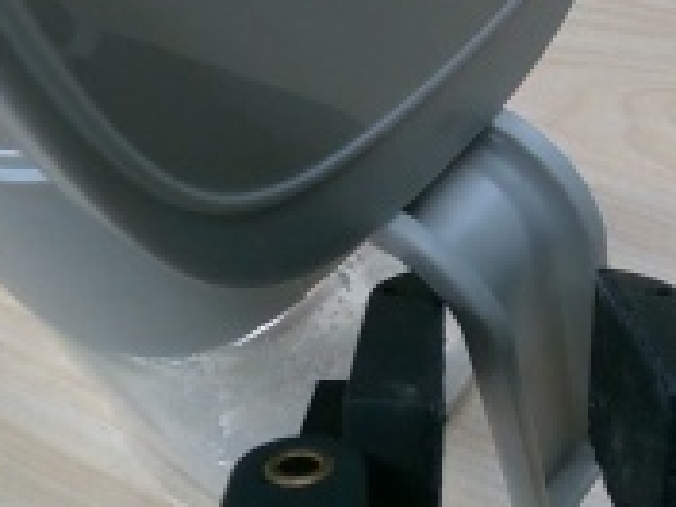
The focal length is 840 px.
Which has the larger distance to the camera, point <343, 455> or point <420, 240>?
point <420, 240>
Report the depth value at point <59, 416>. Report lengths in centimeters. Number only.
19.9
Identify the one closer to the camera: point <397, 443> or point <604, 82>.
point <397, 443>
i need the depth for point <220, 259>
Report lengths in centimeters. Number only.
7.2
How far away from the viewer does point <347, 470> sit (centimeters)? Number only.
6.9
